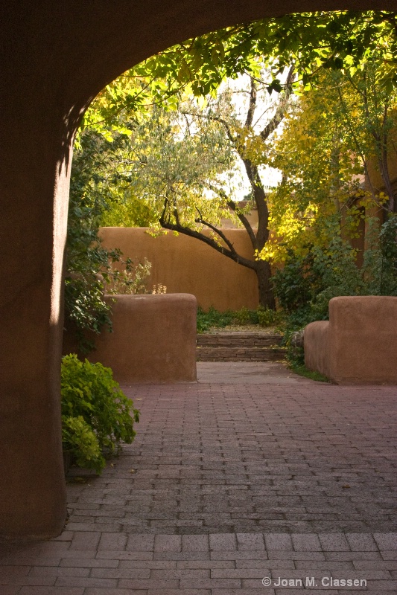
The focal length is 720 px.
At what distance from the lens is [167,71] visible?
6.77m

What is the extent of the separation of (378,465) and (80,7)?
396 cm

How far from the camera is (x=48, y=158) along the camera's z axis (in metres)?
3.88

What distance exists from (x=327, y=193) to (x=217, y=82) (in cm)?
799

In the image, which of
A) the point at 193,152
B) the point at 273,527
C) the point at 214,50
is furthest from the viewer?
the point at 193,152

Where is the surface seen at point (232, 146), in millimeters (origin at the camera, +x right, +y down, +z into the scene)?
(790, -3556, 16984)

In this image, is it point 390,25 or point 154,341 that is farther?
point 154,341

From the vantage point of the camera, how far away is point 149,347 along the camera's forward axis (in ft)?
34.9

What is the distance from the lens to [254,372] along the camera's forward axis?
1280cm

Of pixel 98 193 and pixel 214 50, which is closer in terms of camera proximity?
pixel 214 50

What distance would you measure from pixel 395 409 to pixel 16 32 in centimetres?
610

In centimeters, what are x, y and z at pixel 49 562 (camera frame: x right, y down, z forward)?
(-76, 136, 368)

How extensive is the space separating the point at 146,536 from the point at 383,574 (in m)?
1.34

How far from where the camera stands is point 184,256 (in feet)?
66.5

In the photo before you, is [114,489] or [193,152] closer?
[114,489]

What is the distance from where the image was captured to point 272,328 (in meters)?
17.8

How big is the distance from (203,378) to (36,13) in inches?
336

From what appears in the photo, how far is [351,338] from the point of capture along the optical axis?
10.4 meters

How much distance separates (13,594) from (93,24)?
2840 millimetres

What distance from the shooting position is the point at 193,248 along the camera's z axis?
800 inches

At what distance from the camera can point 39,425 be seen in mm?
3953

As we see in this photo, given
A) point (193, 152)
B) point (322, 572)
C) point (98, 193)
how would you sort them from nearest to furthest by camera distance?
1. point (322, 572)
2. point (98, 193)
3. point (193, 152)

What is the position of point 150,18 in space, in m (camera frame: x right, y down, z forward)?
(-0.25, -1.49, 3.85)
